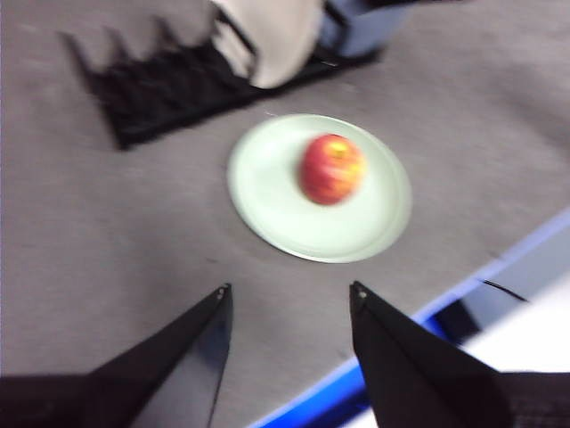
Operator: If the gripper swept sideways toward the apple, which of its sides, right or left, would the gripper reach first, as seen from the camera?
Robot: left
Operator: If horizontal pixel positions are counted from the image's left edge, is the apple's value smaller or larger than the gripper's?
Robot: larger
